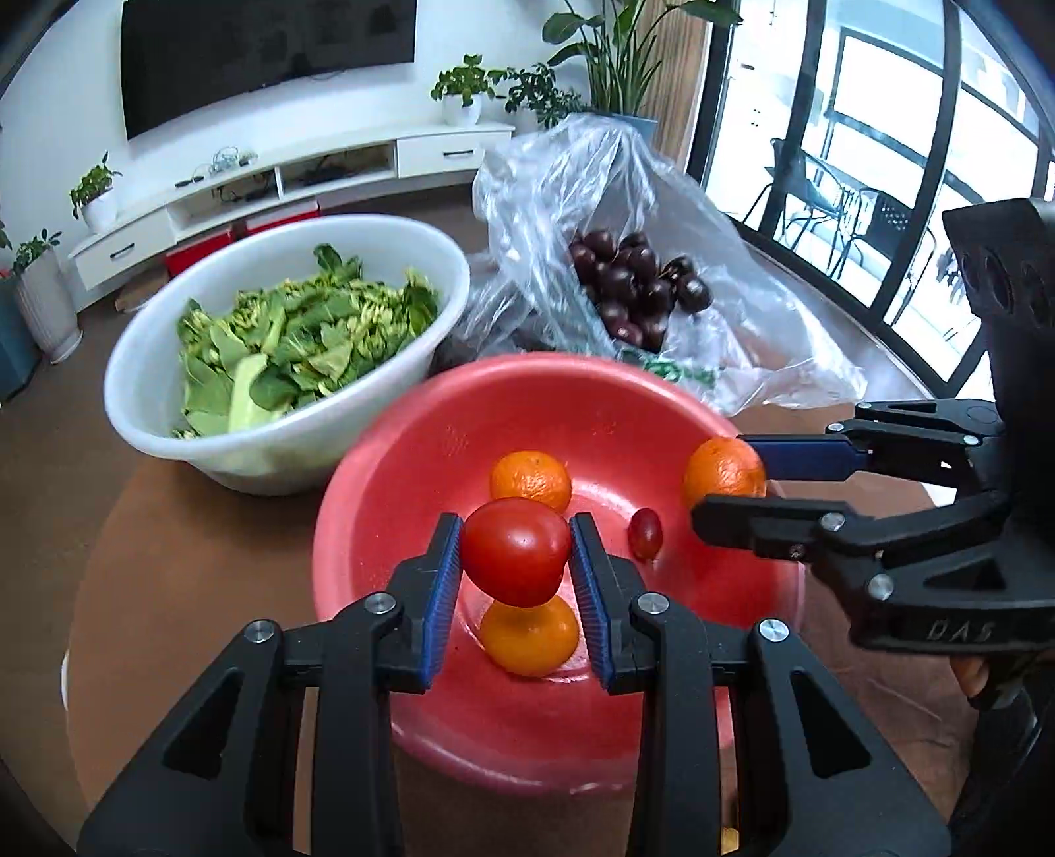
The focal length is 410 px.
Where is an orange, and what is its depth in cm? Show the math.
Pixel: (533, 474)
Opposite edges: (492, 470), (571, 486)
Size in pixels = √((571 - 492)² + (486 - 470)²) = 81 px
Physical size ≈ 3.8 cm
Distance from the camera = focal length · physical size / size in pixels = 410 · 3.8 / 81 = 19.2 cm
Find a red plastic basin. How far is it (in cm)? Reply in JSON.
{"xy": [624, 432], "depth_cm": 20.7}
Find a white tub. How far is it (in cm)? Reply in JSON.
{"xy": [295, 453], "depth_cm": 15.8}
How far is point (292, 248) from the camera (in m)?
0.27
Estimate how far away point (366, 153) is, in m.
1.44
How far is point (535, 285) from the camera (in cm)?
21.7
